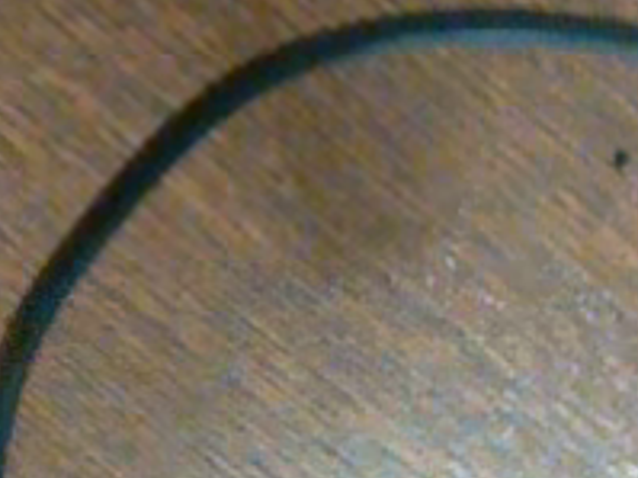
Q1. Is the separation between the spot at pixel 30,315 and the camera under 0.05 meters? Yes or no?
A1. no

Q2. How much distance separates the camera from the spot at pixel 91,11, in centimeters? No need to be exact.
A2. The spot at pixel 91,11 sits about 11 centimeters away.

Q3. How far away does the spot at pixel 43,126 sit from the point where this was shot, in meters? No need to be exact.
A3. The camera is 0.11 meters from the spot at pixel 43,126.

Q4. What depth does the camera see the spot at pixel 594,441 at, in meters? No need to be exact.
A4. I'd say 0.13 meters.

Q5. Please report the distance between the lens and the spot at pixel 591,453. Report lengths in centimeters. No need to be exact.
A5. The spot at pixel 591,453 sits about 13 centimeters away.

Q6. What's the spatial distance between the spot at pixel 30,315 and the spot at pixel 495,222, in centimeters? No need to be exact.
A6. Around 5 centimeters, point to point.

